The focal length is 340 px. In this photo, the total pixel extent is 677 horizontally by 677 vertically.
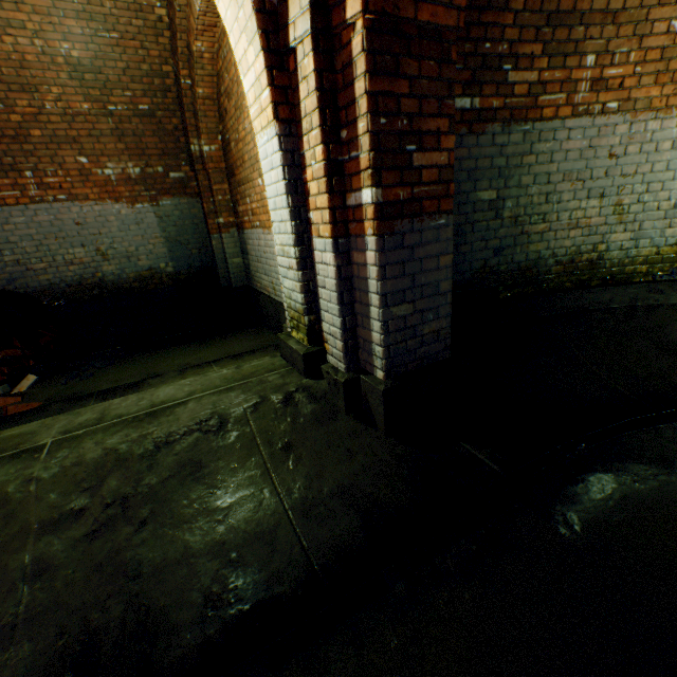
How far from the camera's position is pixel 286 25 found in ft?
6.70

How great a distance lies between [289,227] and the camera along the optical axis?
2.57 m

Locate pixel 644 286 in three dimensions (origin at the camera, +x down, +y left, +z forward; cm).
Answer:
(-57, -333, 368)

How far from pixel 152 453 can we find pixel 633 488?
9.88 ft

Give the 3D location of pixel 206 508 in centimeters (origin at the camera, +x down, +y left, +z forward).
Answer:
(100, 77, 199)

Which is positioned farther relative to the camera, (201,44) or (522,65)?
(201,44)

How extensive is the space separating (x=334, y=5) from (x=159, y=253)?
19.0 ft

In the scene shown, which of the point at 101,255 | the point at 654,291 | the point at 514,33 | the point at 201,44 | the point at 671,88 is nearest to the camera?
the point at 514,33

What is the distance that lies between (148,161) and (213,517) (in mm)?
6374

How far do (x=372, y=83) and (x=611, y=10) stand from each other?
8.90 ft

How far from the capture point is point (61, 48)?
4680 millimetres

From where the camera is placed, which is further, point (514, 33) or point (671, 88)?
point (671, 88)

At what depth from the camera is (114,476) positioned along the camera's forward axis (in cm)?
206

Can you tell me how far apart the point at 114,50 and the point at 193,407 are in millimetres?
5695

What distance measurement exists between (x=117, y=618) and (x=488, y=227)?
12.7ft

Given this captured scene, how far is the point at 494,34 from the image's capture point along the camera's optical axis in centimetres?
272

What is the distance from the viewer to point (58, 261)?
5.81m

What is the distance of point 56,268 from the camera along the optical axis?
5.82m

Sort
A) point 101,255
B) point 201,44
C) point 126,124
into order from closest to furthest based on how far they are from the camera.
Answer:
point 201,44
point 126,124
point 101,255

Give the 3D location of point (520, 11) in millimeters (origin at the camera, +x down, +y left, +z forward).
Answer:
(-2618, -1459, 2707)

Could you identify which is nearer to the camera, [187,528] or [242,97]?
[187,528]

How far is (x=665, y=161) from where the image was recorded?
3342 millimetres

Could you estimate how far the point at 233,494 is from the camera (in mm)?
2061
